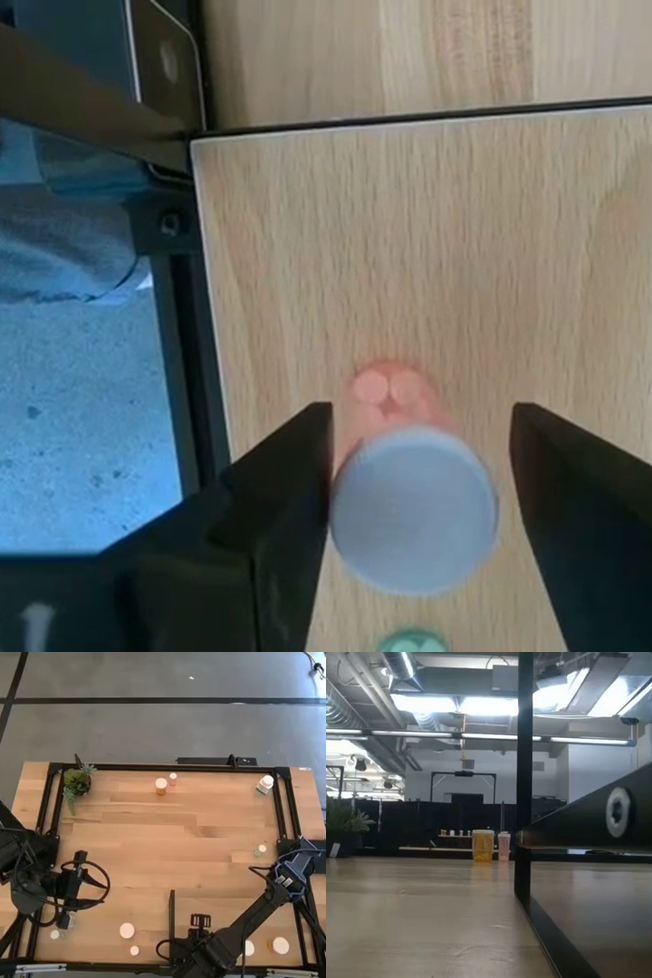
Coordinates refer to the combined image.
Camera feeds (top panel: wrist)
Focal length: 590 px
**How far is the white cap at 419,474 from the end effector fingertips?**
23 mm.

